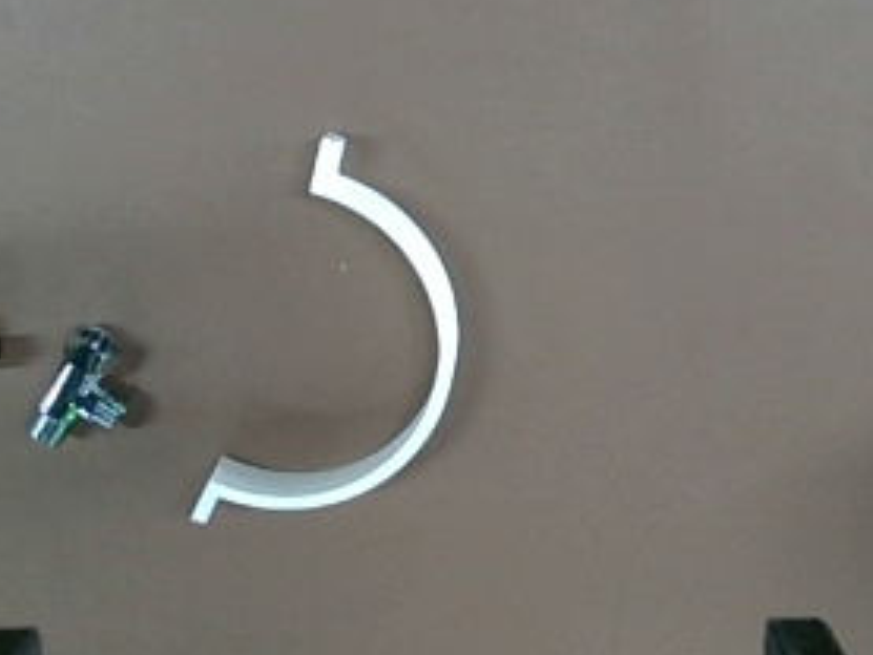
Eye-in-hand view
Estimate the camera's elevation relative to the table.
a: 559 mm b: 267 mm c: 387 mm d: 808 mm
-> a: 559 mm
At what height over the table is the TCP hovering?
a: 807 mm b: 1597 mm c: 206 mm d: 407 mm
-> d: 407 mm
